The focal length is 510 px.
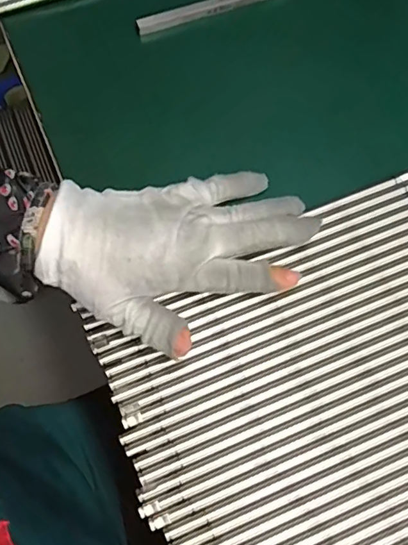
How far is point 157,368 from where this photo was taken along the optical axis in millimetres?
302

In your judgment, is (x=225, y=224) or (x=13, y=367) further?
(x=13, y=367)

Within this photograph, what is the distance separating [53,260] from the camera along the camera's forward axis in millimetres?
284

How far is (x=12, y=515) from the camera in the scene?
0.25m

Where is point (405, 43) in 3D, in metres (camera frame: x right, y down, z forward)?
(0.153, -0.174, 0.410)

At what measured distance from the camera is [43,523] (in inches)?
11.18

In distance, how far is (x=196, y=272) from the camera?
0.977 feet

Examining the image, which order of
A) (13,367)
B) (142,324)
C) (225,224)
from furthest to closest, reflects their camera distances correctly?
(13,367), (225,224), (142,324)

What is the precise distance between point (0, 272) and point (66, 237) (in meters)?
0.04

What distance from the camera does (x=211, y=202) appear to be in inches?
13.40

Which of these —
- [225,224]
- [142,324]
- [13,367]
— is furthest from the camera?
[13,367]

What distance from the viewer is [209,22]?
0.42 meters

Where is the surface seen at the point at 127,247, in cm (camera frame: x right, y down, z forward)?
(-4.4, -1.4, 29.3)

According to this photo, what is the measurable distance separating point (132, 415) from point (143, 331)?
2.00 inches

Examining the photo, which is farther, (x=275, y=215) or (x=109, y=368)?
(x=275, y=215)

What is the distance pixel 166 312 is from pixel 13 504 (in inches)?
5.19

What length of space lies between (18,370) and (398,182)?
2.564 ft

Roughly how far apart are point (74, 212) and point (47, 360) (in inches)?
28.16

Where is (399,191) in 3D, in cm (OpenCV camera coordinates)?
(13.1, -5.4, 35.5)

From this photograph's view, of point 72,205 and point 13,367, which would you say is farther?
point 13,367

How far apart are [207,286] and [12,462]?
0.564 ft

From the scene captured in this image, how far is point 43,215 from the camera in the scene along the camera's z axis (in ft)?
0.93

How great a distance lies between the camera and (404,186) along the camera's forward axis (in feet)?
1.17
